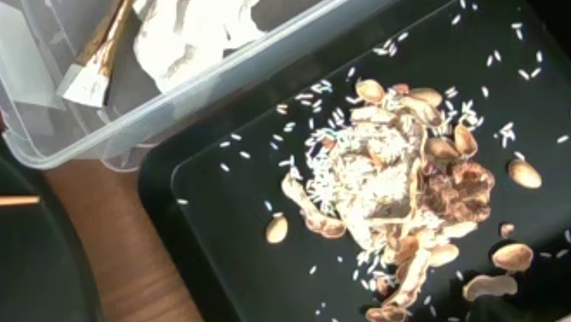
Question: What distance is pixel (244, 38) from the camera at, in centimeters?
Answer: 35.5 cm from the camera.

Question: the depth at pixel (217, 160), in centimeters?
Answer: Close to 37.2 cm.

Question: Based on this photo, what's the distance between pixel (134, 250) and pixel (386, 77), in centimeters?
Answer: Close to 20.2 cm.

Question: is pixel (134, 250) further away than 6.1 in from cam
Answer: Yes.

